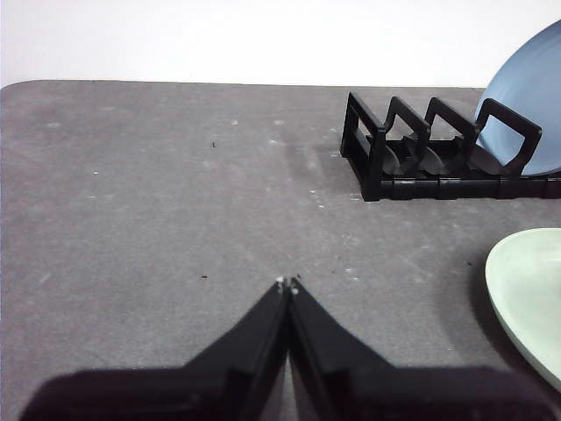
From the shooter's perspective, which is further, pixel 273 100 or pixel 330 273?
pixel 273 100

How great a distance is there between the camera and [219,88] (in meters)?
0.704

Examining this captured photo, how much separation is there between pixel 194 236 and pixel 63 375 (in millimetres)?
144

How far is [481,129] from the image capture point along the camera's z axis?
0.489 m

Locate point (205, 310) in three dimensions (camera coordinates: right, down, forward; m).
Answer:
(-0.057, 0.069, 0.277)

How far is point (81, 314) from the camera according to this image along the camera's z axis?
0.269 metres

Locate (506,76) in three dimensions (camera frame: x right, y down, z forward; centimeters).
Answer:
(27.7, -17.0, 50.7)

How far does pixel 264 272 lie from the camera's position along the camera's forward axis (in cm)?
31.3

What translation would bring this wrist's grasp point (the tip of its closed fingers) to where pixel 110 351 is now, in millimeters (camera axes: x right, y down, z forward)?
(-108, 59, 114)

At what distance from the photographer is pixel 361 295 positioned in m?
0.299

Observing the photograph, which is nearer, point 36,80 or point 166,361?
point 166,361

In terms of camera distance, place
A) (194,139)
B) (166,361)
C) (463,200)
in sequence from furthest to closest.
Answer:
(194,139) > (463,200) > (166,361)

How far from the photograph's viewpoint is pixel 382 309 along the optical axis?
28.9cm

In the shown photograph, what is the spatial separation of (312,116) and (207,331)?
1.408 feet

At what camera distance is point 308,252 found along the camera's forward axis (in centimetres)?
33.7

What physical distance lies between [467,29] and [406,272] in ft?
2.014

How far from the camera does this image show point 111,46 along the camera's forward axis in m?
0.675

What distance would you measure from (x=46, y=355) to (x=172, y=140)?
31.7cm

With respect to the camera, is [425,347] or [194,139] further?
[194,139]

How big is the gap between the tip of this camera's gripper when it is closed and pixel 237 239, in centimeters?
21.8

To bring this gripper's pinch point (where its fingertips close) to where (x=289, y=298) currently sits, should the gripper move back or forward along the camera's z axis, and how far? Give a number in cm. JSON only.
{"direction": "back", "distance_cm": 1.9}

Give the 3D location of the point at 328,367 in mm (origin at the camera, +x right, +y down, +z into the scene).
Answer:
(8, 30, 77)

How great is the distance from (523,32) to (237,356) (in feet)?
2.931

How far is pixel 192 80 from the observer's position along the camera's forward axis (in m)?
0.722

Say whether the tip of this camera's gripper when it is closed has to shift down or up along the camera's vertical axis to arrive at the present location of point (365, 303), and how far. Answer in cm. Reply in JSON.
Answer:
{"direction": "down", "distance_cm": 4.1}

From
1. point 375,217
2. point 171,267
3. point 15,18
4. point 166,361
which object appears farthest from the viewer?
point 15,18

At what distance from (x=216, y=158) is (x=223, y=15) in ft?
1.098
